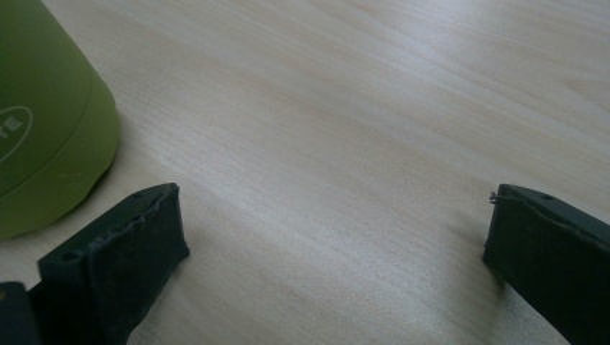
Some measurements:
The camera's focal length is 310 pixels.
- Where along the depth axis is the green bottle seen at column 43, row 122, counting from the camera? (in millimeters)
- About 77 millimeters.
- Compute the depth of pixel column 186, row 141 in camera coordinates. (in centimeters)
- 11.5 centimeters, roughly.
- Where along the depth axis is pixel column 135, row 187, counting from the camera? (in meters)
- 0.107 meters or so.
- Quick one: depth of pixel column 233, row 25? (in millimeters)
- Looks like 144 millimeters.
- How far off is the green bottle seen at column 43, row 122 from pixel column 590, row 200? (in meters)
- Roughly 0.165 meters in a straight line.
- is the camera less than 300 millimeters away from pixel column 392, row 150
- Yep.
